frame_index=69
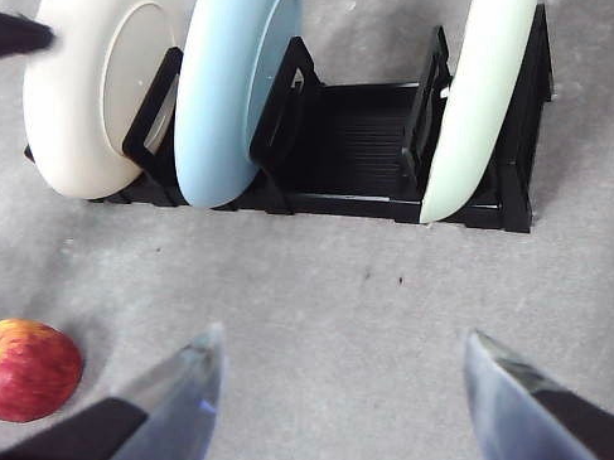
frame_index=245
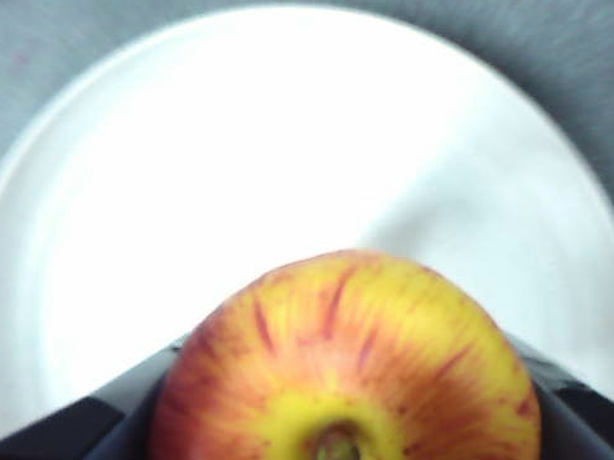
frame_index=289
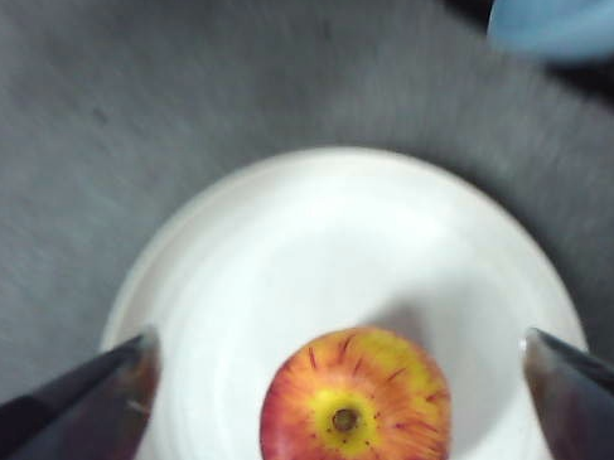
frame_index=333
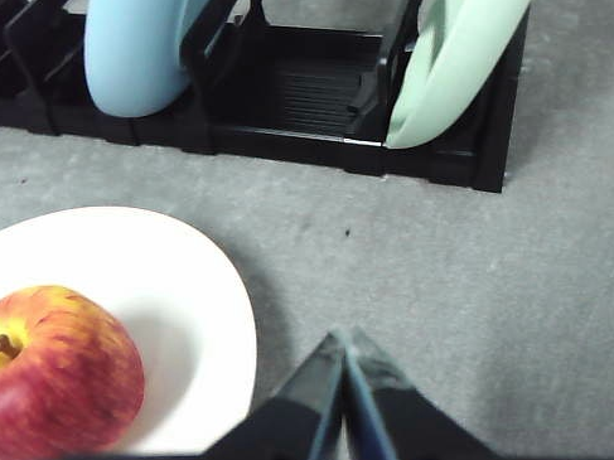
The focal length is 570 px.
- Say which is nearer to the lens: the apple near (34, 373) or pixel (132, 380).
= apple near (34, 373)
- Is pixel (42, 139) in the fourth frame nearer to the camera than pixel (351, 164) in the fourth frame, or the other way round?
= pixel (351, 164) in the fourth frame
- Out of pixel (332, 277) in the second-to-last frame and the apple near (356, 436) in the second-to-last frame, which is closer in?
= apple near (356, 436) in the second-to-last frame
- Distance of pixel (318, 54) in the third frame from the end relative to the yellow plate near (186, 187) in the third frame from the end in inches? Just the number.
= 2.5
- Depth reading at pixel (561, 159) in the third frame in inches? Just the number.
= 9.7
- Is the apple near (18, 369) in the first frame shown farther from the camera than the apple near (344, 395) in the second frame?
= Yes
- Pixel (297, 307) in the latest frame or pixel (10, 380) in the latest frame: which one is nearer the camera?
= pixel (10, 380) in the latest frame
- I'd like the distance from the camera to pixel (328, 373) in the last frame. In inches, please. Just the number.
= 4.1
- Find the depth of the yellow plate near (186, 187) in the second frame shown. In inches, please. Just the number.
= 7.6
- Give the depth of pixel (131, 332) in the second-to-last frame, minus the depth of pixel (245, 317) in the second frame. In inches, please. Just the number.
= 6.7
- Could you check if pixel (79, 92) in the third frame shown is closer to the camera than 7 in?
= No
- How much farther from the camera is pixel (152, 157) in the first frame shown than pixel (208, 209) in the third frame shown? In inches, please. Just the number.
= 8.5
